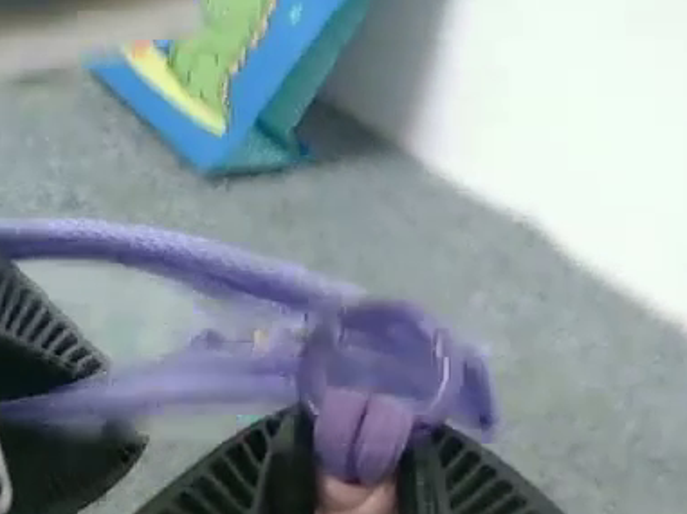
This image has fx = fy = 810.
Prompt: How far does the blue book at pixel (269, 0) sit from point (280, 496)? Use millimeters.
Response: 434

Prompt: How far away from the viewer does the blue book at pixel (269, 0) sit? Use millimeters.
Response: 499

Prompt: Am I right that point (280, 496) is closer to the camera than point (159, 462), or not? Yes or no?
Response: yes

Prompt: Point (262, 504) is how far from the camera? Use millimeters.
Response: 101

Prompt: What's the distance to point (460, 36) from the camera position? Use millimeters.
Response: 519

